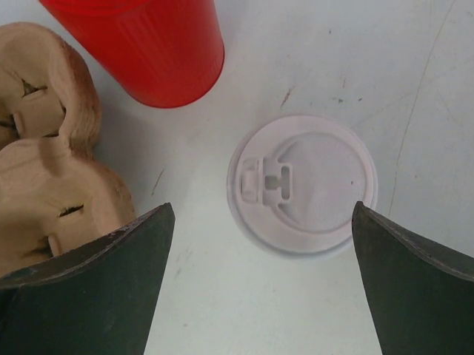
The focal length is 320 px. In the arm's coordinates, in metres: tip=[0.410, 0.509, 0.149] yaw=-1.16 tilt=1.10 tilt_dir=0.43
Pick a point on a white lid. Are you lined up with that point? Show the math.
White lid: at (302, 169)
Where the gripper would land if lowered straight down: (263, 218)
Gap right in the image ~ 0.022 m
Gap up in the image ~ 0.028 m
Image right, in the arm's axes = (cos(yaw), sin(yaw)) = (cos(-1.16), sin(-1.16)) = (0.399, -0.917)
Image up, in the arm's axes = (-sin(yaw), cos(yaw)) = (0.917, 0.399)
Move = gap right * image right + gap up * image up = 0.022 * (0.399, -0.917) + 0.028 * (0.917, 0.399) = (0.034, -0.009) m
Target = tip + move = (0.410, 0.509) + (0.034, -0.009) = (0.444, 0.500) m
Length of the move = sqrt(0.034**2 + (-0.009)**2) = 0.035 m
Lined up (within 0.02 m)? 0.035 >= 0.02, so no
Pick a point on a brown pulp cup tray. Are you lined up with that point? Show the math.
Brown pulp cup tray: at (49, 203)
Where the gripper would land if lowered straight down: (263, 218)
Gap right in the image ~ -0.160 m
Gap up in the image ~ 0.015 m
Image right, in the arm's axes = (cos(yaw), sin(yaw)) = (cos(-1.16), sin(-1.16)) = (0.399, -0.917)
Image up, in the arm's axes = (-sin(yaw), cos(yaw)) = (0.917, 0.399)
Move = gap right * image right + gap up * image up = -0.160 * (0.399, -0.917) + 0.015 * (0.917, 0.399) = (-0.050, 0.153) m
Target = tip + move = (0.410, 0.509) + (-0.050, 0.153) = (0.360, 0.662) m
Length of the move = sqrt((-0.050)**2 + 0.153**2) = 0.161 m
Lined up (within 0.02 m)? 0.161 >= 0.02, so no
